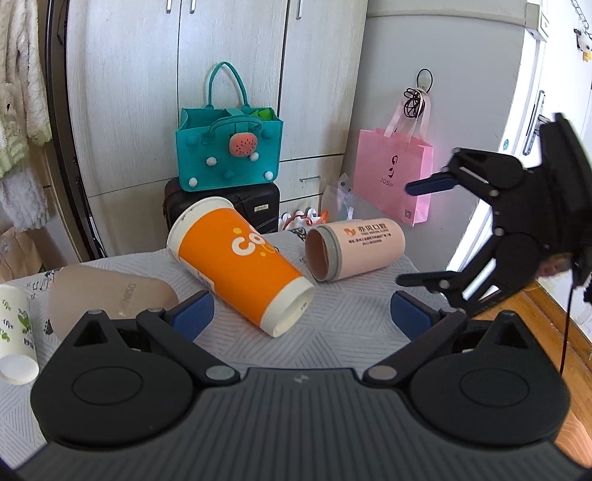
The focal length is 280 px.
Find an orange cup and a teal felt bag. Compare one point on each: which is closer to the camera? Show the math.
Orange cup: at (212, 241), depth ≈ 24.4 cm
Teal felt bag: at (229, 147), depth ≈ 68.7 cm
Depths: 24.4 < 68.7
Closer to the camera: orange cup
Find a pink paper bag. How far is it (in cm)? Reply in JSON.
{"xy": [391, 159], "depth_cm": 87.8}
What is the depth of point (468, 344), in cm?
8.1
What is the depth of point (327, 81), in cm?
95.8
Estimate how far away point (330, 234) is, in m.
0.29
